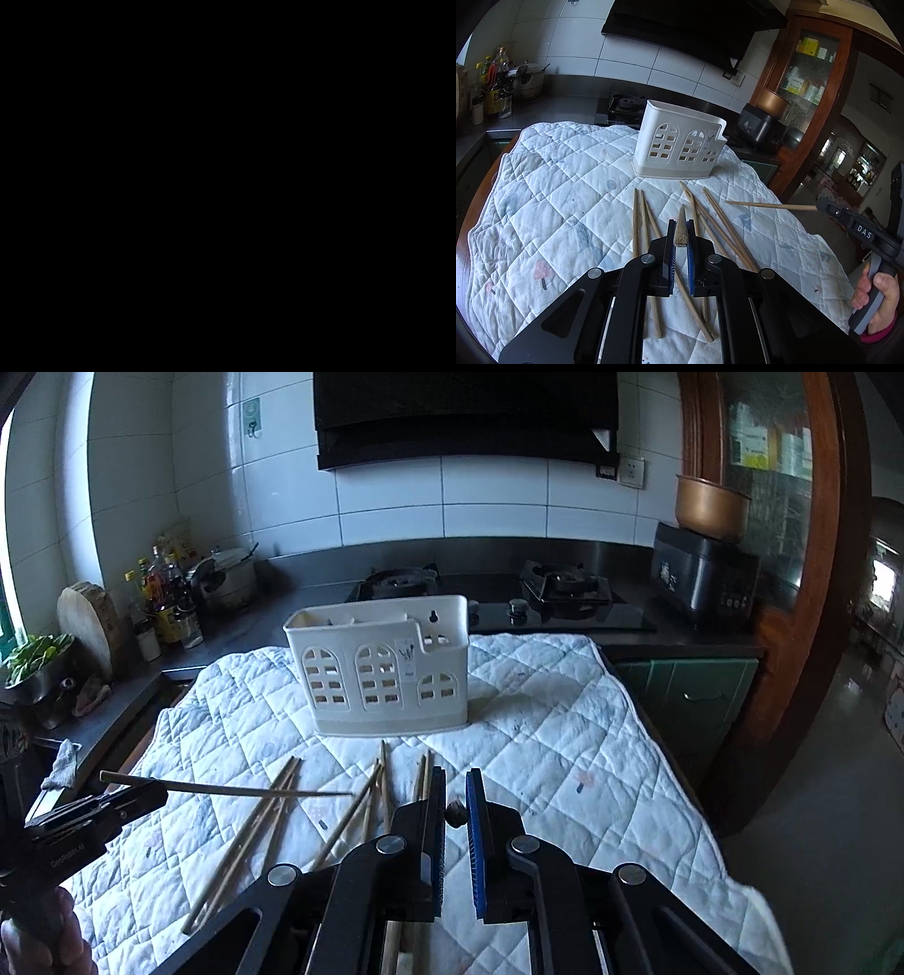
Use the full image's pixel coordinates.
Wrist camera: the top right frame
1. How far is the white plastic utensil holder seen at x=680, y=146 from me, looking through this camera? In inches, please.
Approximately 13.0in.
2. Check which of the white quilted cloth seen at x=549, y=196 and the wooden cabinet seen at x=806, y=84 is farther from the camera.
The wooden cabinet.
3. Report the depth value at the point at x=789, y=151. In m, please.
Approximately 1.011m.
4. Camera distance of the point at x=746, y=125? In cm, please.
Approximately 100.6cm.
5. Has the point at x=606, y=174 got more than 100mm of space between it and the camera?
Yep.
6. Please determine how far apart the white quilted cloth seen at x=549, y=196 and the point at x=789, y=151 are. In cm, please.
Approximately 126.0cm.
